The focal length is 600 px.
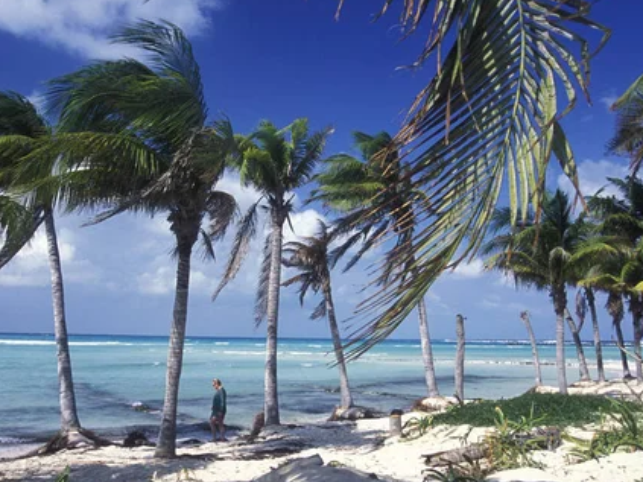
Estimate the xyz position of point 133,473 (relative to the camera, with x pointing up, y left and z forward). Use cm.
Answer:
(-399, 324, 1015)

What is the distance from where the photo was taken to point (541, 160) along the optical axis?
203cm

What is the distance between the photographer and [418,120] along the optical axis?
2202mm

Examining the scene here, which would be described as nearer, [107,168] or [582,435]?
[582,435]

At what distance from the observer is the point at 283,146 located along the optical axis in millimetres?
17287

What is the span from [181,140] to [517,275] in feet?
52.0

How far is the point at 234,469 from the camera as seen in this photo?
33.7ft

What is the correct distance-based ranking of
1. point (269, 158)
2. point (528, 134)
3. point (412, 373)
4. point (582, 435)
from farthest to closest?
point (412, 373)
point (269, 158)
point (582, 435)
point (528, 134)

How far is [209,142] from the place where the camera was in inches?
437

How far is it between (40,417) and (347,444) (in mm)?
14374

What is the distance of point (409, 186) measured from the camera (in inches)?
83.6

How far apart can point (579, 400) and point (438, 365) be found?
5201 cm

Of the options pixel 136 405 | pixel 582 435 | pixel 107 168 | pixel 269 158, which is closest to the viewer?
pixel 582 435

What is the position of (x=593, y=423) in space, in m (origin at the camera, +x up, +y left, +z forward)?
(-2.80, -4.17, 9.39)

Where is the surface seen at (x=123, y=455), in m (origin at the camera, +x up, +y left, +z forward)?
(-4.56, 4.21, 12.57)

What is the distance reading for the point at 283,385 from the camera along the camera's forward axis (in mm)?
37482

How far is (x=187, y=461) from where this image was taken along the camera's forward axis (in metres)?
11.6

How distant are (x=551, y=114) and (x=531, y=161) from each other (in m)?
0.17

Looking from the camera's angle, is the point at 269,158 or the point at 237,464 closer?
the point at 237,464

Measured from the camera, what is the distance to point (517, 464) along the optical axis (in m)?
7.04

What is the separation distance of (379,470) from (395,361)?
6249cm

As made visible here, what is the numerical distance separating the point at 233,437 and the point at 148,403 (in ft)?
37.2
